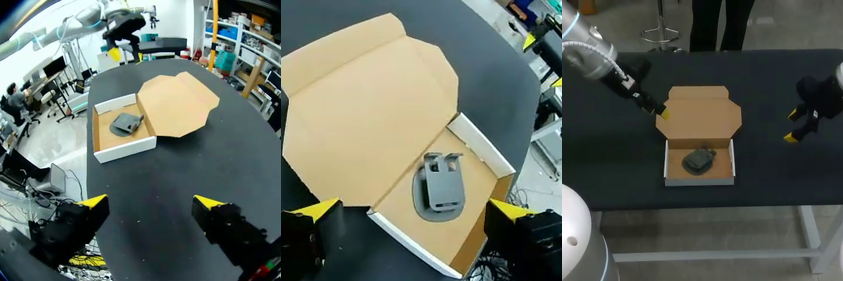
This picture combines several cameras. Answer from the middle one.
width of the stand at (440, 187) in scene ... 0.07 metres
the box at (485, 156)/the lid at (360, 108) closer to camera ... the lid
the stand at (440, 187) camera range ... 0.26 metres
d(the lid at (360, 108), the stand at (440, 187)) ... 0.14 metres
